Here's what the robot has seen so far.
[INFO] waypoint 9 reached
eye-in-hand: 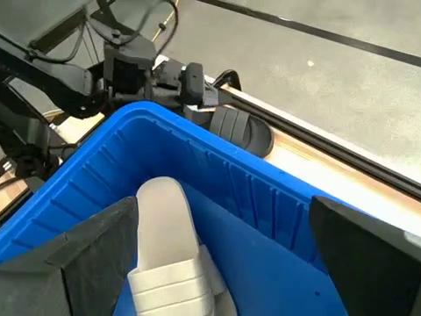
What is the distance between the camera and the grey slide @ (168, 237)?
around 16.1 inches
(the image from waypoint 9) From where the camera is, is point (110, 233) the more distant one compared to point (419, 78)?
no
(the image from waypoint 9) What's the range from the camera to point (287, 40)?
around 80.8 inches
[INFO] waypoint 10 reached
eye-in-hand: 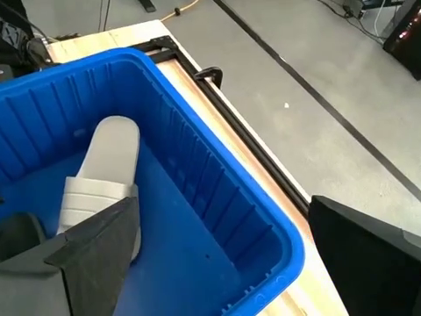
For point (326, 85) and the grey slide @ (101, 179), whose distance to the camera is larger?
point (326, 85)
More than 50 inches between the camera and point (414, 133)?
yes
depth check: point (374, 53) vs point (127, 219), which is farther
point (374, 53)
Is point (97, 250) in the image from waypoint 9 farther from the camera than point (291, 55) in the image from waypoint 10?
no
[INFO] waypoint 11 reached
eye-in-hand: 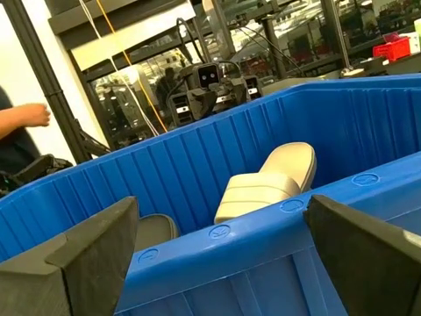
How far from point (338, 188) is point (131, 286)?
around 4.0 inches
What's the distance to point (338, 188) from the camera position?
around 5.2 inches
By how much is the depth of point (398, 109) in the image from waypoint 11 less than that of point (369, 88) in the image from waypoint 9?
55.2 inches
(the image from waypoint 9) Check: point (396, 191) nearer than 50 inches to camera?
yes
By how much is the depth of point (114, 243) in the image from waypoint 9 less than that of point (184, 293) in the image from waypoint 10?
15.4 inches
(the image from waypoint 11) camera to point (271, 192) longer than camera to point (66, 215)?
no
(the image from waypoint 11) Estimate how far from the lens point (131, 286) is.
around 4.9 inches
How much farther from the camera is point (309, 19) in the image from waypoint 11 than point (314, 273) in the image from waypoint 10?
124.7 inches
